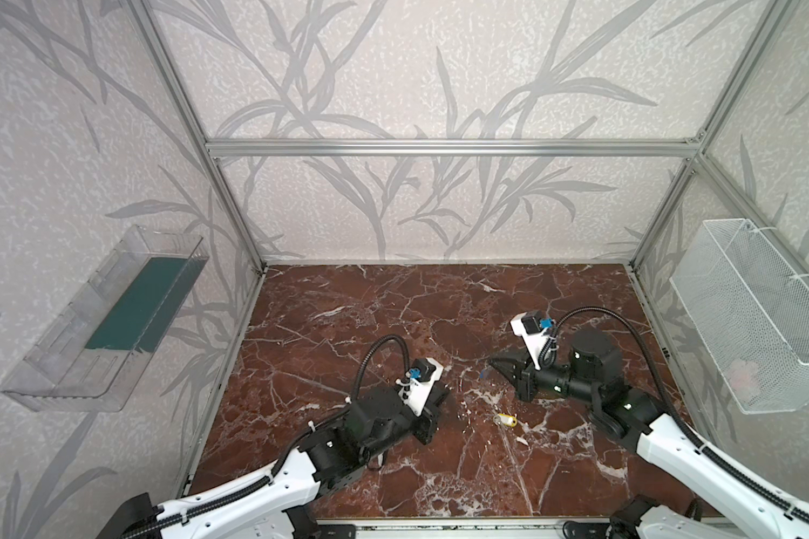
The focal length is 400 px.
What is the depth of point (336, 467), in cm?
55.8
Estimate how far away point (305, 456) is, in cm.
55.6
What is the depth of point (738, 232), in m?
0.829
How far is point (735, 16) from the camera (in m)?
0.780
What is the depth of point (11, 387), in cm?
53.9
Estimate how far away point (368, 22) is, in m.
0.786
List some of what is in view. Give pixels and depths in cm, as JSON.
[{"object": "white wire mesh basket", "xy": [783, 360], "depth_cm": 62.1}, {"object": "green felt pad", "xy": [144, 310], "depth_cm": 64.5}, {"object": "pink object in basket", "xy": [741, 373], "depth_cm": 75.8}]
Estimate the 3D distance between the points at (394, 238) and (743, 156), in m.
0.876
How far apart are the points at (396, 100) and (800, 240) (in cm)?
85.5
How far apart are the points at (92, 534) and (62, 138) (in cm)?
65.0
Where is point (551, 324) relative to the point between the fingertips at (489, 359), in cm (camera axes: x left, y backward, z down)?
-8.5, 10.6, -7.3
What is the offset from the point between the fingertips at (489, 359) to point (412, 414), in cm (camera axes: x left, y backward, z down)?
14.1, 8.2, 7.9
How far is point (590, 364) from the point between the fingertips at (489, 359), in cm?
20.4
